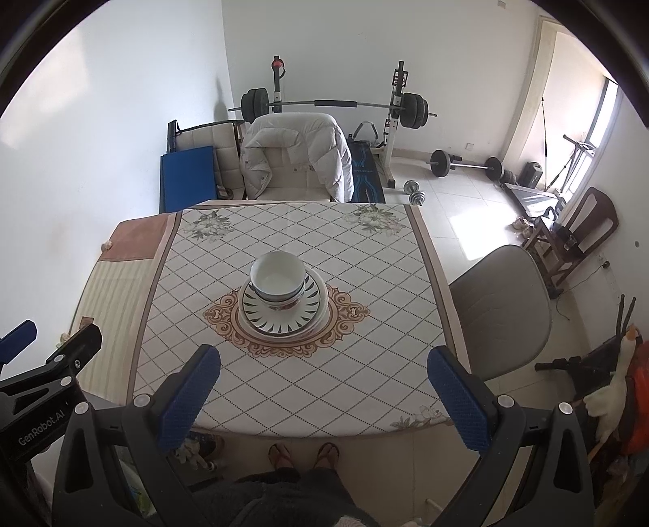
How far is it from the grey chair located at column 503, row 300 over to point column 165, row 127 (mm)?
=> 1735 mm.
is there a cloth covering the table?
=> yes, the table has a patterned cloth on it.
Say the depth of the white chair located at column 284, row 178. [mm]
=> 1301 mm.
Camera distance of the table located at column 364, row 365 (mm)?
=> 528 mm.
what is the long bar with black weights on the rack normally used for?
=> it's used for lifting weights to build strength.
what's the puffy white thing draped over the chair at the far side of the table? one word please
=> jacket
Does the floor barbell located at column 465, row 163 lie farther from the camera than the grey chair located at column 503, row 300? (yes/no)
=> Yes.
